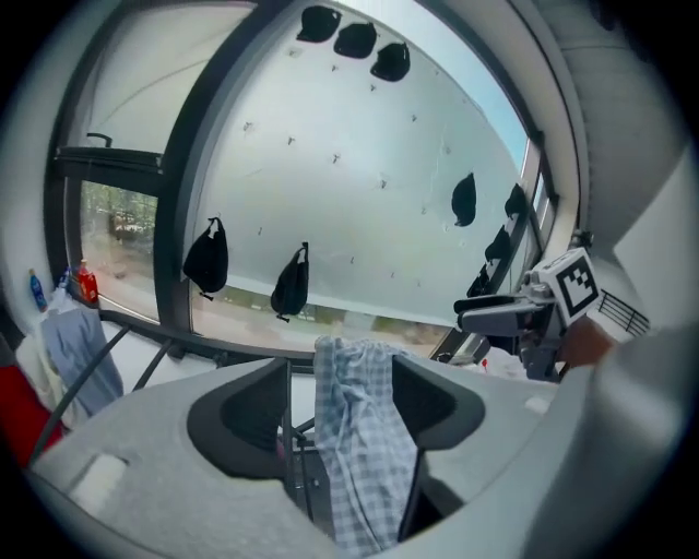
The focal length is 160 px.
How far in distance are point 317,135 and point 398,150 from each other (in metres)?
0.302

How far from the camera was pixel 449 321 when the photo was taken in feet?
3.342

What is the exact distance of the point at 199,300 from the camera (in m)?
0.539

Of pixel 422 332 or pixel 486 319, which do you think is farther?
pixel 422 332

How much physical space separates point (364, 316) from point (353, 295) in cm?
14.8

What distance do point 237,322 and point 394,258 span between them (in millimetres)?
739

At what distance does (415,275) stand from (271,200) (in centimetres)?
69.0

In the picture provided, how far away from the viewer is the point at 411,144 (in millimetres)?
519

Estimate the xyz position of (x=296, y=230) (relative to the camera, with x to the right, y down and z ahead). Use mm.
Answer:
(-172, -166, 550)

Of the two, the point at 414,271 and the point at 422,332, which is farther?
the point at 422,332

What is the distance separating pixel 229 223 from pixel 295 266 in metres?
0.272

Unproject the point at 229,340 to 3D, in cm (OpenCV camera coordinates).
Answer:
(-53.5, 28.4, 64.6)

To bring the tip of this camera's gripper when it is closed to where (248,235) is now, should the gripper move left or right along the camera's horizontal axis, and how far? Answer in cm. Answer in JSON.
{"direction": "left", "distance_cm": 34.1}

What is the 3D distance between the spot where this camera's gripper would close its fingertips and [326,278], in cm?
55.0

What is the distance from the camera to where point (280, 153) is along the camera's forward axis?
0.435 metres

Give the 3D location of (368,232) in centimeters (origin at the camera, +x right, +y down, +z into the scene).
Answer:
(8.6, -18.0, 62.1)

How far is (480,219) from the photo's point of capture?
2.470 feet

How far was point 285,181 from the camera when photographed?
1.565ft

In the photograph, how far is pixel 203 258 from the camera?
17.93 inches

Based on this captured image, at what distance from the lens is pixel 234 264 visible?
529 millimetres

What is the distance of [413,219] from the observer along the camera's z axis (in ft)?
2.134

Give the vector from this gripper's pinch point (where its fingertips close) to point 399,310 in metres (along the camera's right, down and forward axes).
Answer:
(0.268, 0.114, 0.721)

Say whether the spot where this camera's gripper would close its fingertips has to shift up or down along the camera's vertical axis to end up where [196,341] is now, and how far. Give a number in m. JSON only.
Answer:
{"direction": "down", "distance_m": 0.226}

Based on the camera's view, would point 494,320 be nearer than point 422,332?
Yes

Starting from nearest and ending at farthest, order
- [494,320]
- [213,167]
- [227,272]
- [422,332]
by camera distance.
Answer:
[494,320]
[213,167]
[227,272]
[422,332]

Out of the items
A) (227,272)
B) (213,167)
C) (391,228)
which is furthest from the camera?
(391,228)

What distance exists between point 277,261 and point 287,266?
0.138ft
